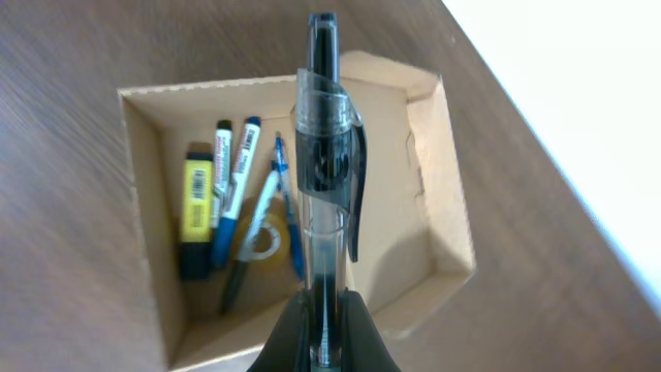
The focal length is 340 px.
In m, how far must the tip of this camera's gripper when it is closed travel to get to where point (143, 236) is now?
0.171

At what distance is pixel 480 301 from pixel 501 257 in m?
0.058

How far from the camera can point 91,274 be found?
0.295 meters

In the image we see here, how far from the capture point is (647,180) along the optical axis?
364 millimetres

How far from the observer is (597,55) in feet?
1.049

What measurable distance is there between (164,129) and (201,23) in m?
0.115

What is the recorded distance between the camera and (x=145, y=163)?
25.3 centimetres

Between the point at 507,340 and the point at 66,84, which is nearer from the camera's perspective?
the point at 66,84

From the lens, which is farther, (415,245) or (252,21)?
(252,21)

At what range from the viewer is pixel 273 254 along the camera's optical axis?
1.059 feet

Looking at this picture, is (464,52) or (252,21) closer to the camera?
(252,21)

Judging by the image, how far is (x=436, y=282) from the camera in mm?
312

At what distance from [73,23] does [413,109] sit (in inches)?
12.99

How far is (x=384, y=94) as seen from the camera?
318 millimetres

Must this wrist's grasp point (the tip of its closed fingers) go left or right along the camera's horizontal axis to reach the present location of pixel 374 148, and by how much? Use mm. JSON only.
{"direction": "right", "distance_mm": 42}

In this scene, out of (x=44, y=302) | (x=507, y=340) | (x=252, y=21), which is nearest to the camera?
(x=44, y=302)

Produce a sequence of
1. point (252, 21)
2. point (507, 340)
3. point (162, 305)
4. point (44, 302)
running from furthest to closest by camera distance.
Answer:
1. point (507, 340)
2. point (252, 21)
3. point (44, 302)
4. point (162, 305)

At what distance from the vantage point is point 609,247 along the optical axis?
0.447m

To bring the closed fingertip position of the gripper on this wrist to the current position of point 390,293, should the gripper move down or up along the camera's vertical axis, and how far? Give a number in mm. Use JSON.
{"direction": "down", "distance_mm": 56}

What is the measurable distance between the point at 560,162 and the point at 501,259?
0.509ft

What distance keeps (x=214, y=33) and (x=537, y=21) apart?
1.083 feet

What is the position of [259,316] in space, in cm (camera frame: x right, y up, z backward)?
(-6.0, -11.8, -29.8)

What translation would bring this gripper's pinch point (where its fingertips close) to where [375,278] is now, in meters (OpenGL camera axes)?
(0.039, -0.041, -0.175)

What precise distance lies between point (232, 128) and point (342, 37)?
15.9 cm

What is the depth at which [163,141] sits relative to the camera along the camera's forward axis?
0.313m

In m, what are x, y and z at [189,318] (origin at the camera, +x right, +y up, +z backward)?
(-0.126, -0.122, -0.303)

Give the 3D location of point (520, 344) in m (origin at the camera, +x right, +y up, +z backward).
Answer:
(0.233, -0.193, -0.402)
